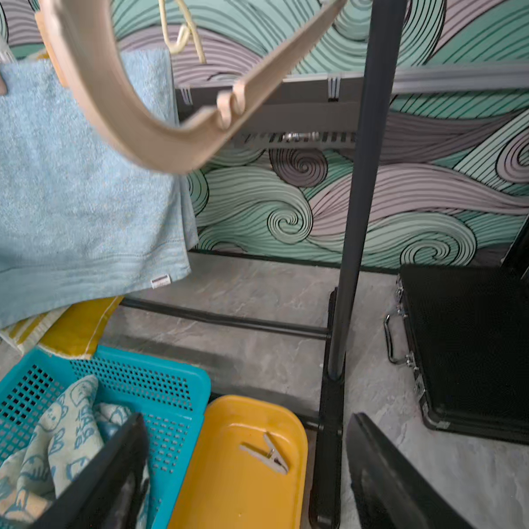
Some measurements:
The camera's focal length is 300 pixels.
Report the distance the white clothespin seen at <270, 460> lies ahead of the fingertips along the gripper's heading. (in inches)
about 8.3 inches
sideways + vertical offset from gripper axis to the white clothespin seen at <270, 460>
(in inches)
right: 1.6 inches, down: 14.1 inches
